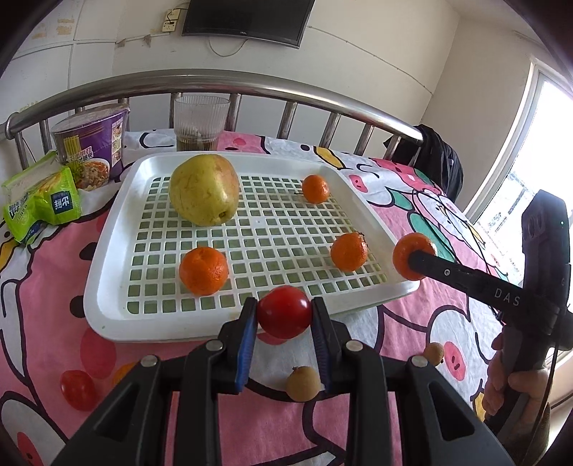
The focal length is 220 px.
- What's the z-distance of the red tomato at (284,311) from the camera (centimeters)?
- Roughly 10.5 cm.
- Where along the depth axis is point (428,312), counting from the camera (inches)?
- Roughly 8.8 in.
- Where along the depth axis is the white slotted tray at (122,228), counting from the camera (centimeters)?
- Roughly 16.7 cm.
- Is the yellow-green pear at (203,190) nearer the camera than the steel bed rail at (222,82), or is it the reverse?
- The yellow-green pear.
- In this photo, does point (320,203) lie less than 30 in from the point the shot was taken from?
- Yes.
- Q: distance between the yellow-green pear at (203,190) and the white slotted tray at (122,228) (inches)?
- Roughly 3.5 in.
